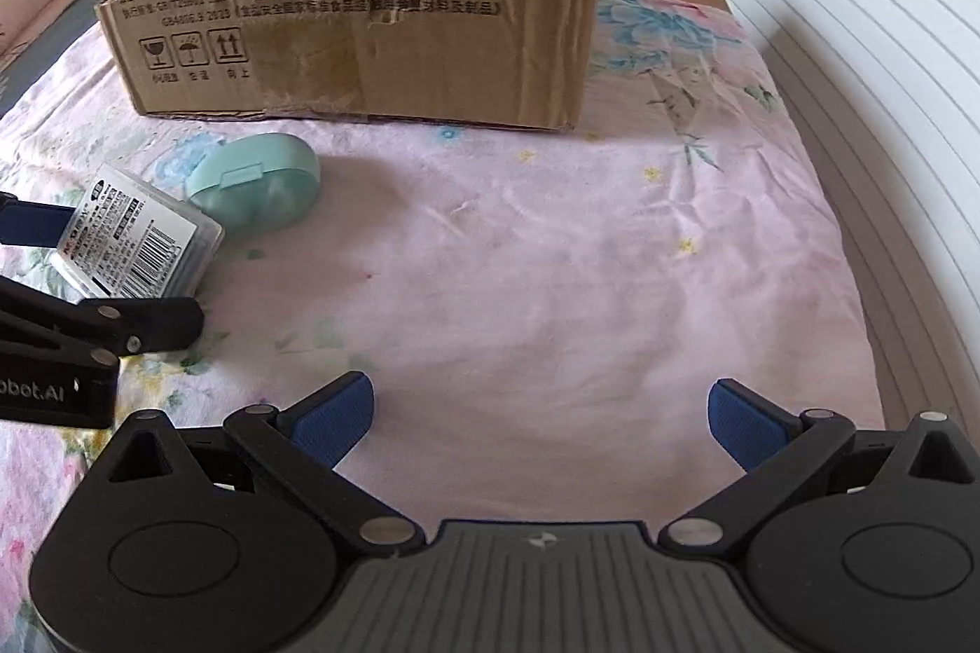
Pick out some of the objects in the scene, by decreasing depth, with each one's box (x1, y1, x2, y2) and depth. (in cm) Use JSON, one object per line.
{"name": "teal plastic case", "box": [186, 132, 320, 236], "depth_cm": 17.5}
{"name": "white plastic container", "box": [50, 165, 224, 298], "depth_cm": 15.6}

